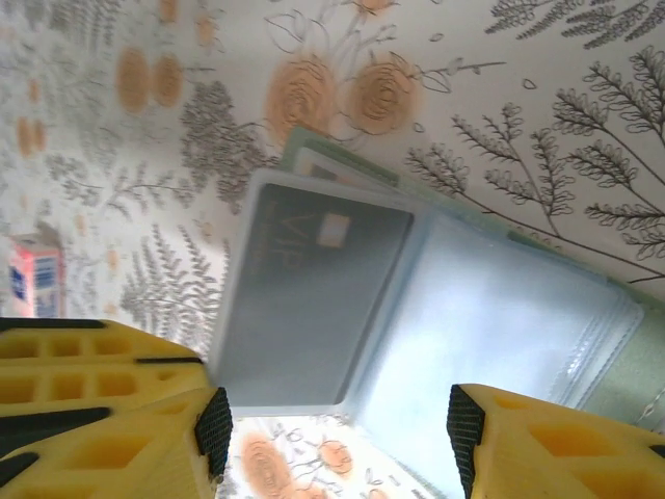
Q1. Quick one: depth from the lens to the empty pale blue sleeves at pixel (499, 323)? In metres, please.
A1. The distance between the lens and the empty pale blue sleeves at pixel (499, 323) is 0.135 m.

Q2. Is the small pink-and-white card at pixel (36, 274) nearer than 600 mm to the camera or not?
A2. Yes

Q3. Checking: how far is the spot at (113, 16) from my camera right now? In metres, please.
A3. From the lens, the spot at (113, 16) is about 0.261 m away.

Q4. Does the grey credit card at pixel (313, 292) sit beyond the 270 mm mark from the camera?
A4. No

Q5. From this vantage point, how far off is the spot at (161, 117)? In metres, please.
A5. From the lens, the spot at (161, 117) is about 0.242 m away.

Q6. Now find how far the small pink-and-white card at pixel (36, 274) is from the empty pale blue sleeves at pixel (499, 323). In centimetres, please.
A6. Measured in 3D, the distance from the empty pale blue sleeves at pixel (499, 323) to the small pink-and-white card at pixel (36, 274) is 38.5 cm.

